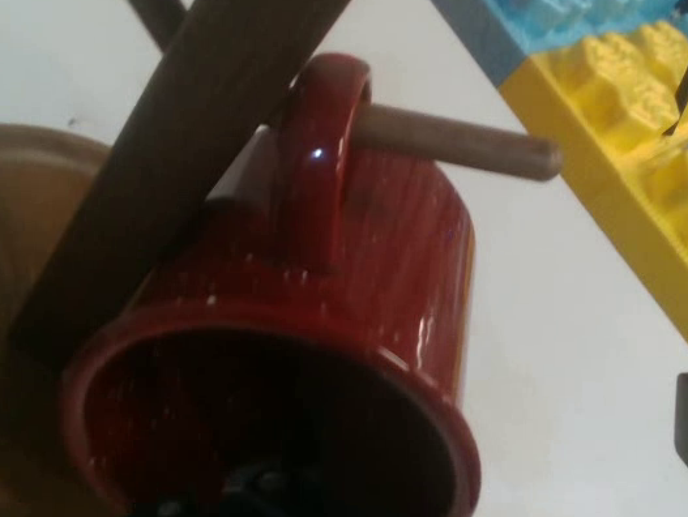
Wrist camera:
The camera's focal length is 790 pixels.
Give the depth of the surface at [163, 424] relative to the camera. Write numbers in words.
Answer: Twenty-two centimetres.
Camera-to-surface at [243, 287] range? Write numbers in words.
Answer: Sixteen centimetres.
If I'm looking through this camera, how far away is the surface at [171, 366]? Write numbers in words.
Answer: Twenty-three centimetres.
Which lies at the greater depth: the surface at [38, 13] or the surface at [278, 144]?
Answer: The surface at [38, 13].
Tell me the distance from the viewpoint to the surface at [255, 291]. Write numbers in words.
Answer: Sixteen centimetres.
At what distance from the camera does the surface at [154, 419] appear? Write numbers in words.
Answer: Twenty-two centimetres.
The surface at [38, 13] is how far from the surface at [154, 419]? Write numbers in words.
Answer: Twenty-one centimetres.
